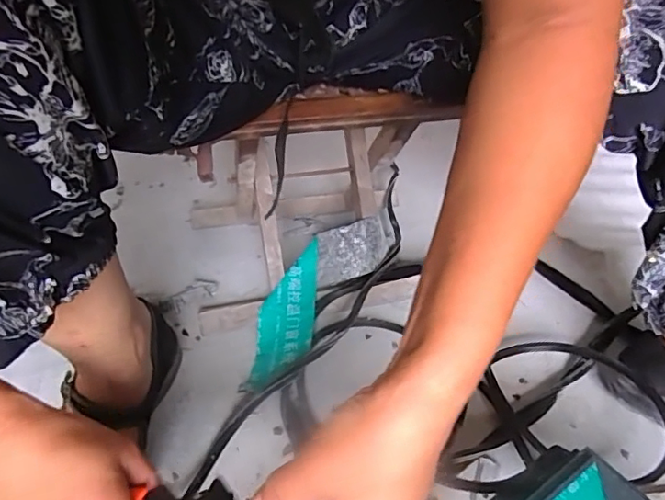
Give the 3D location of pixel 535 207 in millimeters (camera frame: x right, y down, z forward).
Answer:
(102, -21, 264)

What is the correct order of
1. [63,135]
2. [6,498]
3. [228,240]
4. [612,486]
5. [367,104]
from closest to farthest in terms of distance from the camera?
[63,135], [6,498], [612,486], [367,104], [228,240]

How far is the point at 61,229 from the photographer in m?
0.27

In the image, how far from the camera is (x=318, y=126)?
19.63 inches

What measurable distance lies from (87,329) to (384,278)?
1.254ft

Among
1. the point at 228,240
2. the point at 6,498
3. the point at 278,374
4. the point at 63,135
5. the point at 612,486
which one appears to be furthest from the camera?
the point at 228,240

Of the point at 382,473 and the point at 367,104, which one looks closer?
the point at 382,473

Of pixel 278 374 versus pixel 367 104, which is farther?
pixel 278 374

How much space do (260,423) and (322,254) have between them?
0.21 m

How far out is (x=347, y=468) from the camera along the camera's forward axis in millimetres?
251

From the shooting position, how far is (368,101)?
19.52 inches

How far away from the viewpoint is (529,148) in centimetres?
25.8

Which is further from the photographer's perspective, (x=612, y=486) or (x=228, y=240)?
(x=228, y=240)

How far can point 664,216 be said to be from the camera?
43.7 centimetres

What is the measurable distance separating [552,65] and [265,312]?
435 mm

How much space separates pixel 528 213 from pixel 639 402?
380 millimetres

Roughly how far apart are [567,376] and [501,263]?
0.39 m

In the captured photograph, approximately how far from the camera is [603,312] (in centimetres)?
66.0

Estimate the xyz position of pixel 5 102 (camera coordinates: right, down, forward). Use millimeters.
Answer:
(-120, -54, 193)

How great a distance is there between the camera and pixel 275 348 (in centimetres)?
59.0

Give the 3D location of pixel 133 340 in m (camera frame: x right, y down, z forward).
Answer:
(-0.160, 0.073, 0.424)

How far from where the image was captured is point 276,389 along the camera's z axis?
0.54 metres

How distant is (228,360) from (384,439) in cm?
36.7
